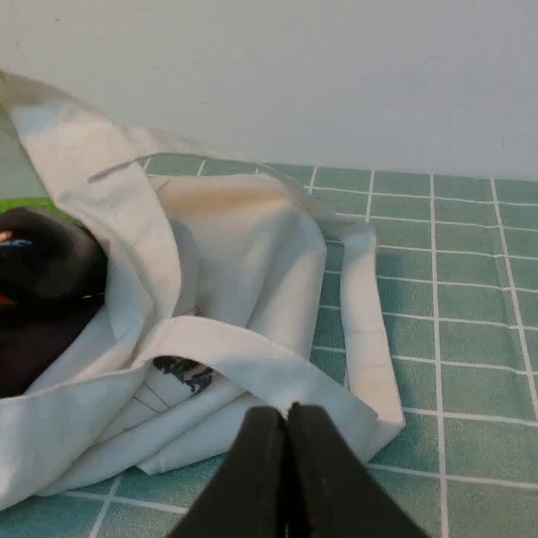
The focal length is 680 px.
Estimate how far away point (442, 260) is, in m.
0.437
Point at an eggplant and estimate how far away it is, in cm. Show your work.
Position in the image: (38, 255)
Edge pixels: (40, 208), (40, 302)
Size in the image = 302 - 208 = 94 px
True size ≈ 4.1 cm
Distance = focal length * true size / size in the image = 680 * 4.1 / 94 = 29.7 cm
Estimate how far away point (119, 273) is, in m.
0.319
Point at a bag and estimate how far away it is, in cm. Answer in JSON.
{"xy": [187, 353], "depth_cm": 27.1}
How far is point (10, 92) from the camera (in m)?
0.349
